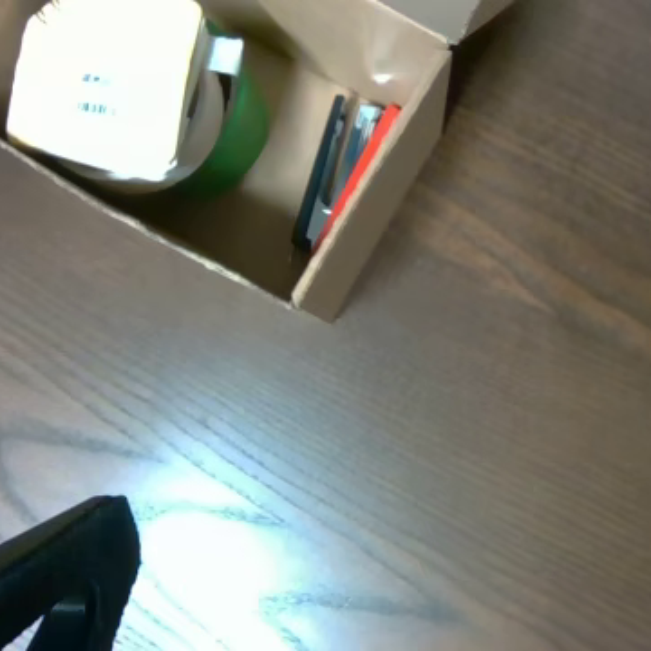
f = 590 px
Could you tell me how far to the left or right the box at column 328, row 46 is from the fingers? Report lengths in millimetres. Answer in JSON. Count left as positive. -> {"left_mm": 47}
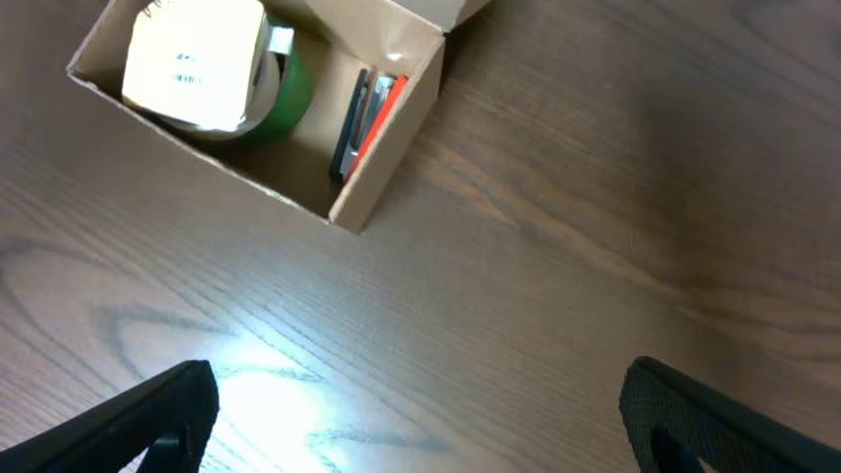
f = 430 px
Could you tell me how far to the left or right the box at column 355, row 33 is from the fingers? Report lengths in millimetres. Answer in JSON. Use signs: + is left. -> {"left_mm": 47}
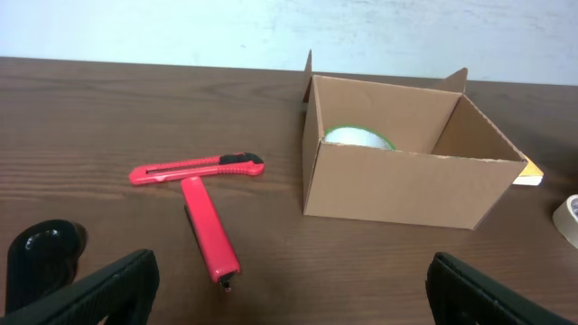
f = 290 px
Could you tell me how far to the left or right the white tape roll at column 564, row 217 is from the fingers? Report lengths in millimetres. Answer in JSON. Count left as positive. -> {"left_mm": -303}
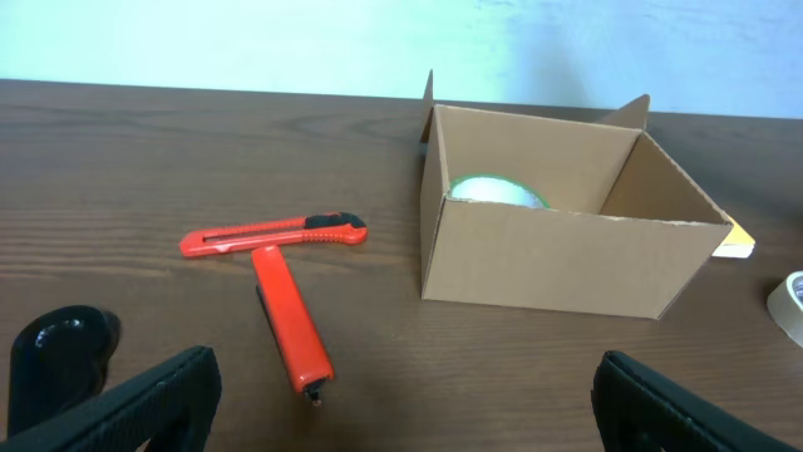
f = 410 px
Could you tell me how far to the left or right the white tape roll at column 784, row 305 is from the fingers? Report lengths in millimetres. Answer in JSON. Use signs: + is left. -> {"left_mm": -303}
